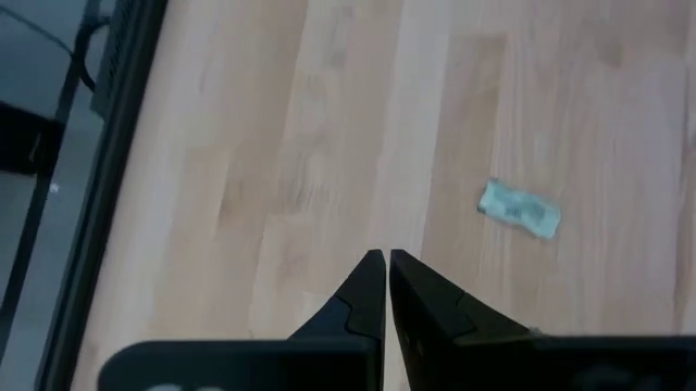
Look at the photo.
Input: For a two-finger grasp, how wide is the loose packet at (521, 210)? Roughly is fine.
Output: About 0.03 meters
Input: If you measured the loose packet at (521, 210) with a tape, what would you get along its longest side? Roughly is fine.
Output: About 0.06 meters
